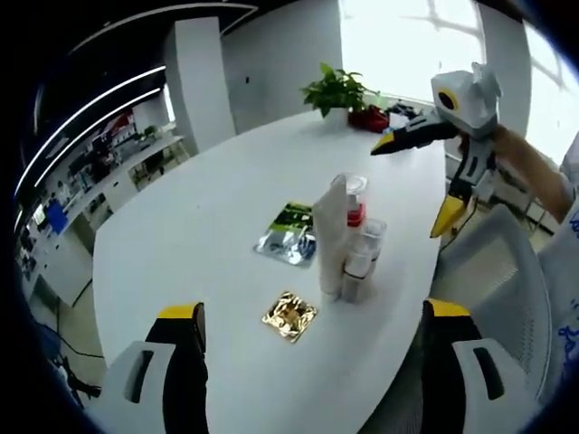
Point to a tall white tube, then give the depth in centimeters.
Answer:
(330, 237), 17.3 centimeters

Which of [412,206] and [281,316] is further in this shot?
[412,206]

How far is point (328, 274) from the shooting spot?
21.5 cm

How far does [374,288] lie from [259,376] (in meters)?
0.217

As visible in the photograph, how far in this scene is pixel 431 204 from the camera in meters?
0.419

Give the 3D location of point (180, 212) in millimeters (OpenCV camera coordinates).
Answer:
(-384, -29, 489)

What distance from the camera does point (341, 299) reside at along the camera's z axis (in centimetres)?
27.0

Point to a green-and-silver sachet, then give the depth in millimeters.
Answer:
(289, 233), 385 millimeters

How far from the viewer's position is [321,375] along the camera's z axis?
0.618 feet

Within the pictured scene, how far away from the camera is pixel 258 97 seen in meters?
2.479

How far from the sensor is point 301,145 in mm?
790

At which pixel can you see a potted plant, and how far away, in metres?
[336,90], 0.827 metres

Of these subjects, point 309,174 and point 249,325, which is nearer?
point 249,325

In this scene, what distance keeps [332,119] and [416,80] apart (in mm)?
1590

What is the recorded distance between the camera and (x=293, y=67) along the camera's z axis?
1.987m

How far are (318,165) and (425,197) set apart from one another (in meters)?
0.348

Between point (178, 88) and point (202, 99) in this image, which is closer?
point (178, 88)

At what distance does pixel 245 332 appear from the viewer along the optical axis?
24.1 cm

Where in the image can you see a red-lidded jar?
(357, 214)

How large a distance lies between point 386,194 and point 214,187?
0.526 metres

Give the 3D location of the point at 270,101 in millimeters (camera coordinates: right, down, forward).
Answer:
(-572, -1846, 2477)

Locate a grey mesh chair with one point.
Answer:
(493, 272)

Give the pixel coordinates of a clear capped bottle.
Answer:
(352, 186)
